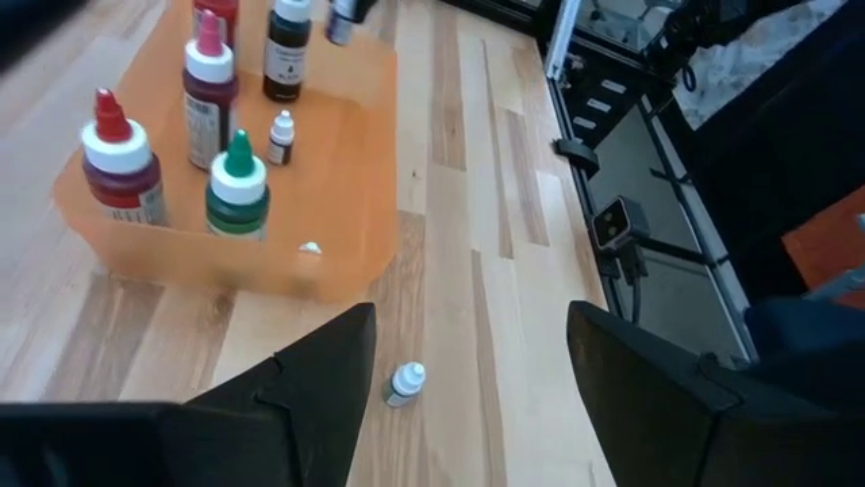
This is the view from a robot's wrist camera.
To bring the orange tray @ <334, 187> to the white cap @ <118, 157>, should the robot move it toward the left or the right side of the image?
Answer:
Left
In this image, should the gripper shift left or right to narrow the gap between itself and the green-topped bottle?
Answer:
Left
Along the camera's depth axis, is the orange tray @ <334, 187> closer or farther than the green-topped bottle?
Answer:
Farther
i need to know: does the white cap @ <118, 157> go farther from the camera or closer to the camera when it's moved to the orange tray @ <334, 187>?
Answer:
Farther
Which vertical direction, in this photo, should the gripper move to put distance between itself and the white cap @ <118, 157>?
Answer:
Down
